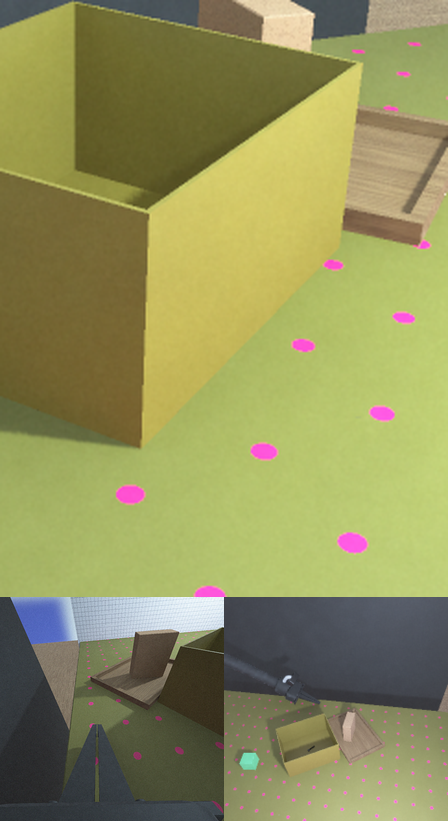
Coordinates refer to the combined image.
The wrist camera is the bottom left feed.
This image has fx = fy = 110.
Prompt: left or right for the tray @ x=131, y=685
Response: Right.

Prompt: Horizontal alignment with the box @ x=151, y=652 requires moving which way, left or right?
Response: Right.

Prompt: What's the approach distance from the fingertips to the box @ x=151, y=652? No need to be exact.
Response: 11 centimetres.

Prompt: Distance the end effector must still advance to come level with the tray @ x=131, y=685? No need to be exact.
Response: 11 centimetres.

